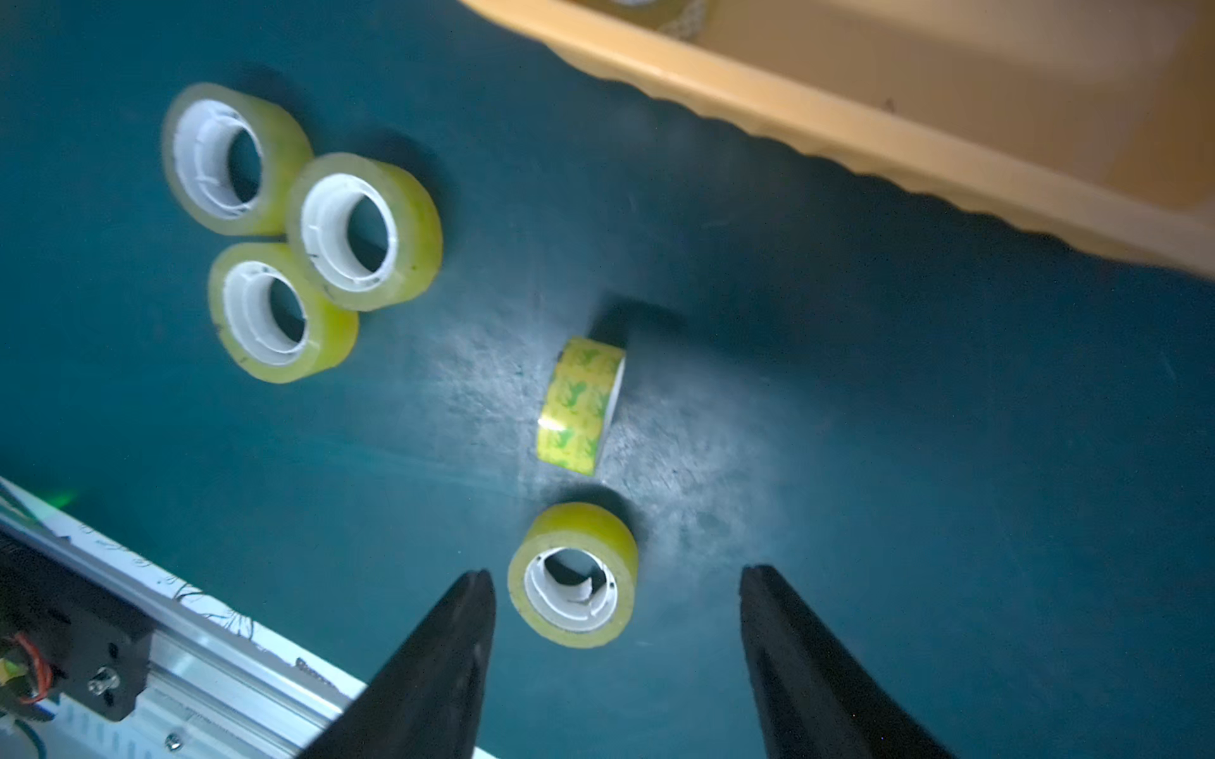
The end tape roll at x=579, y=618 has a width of 0.046 meters.
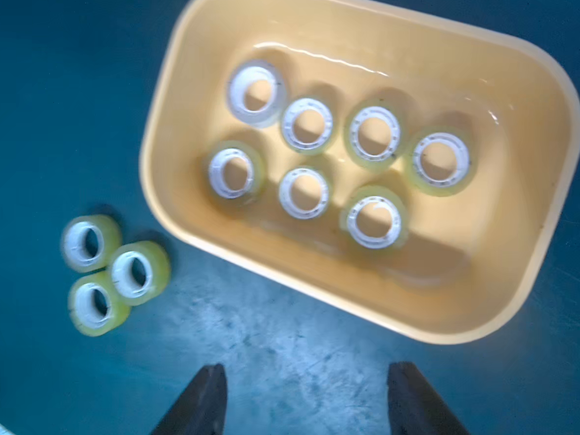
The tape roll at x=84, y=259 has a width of 0.051 meters.
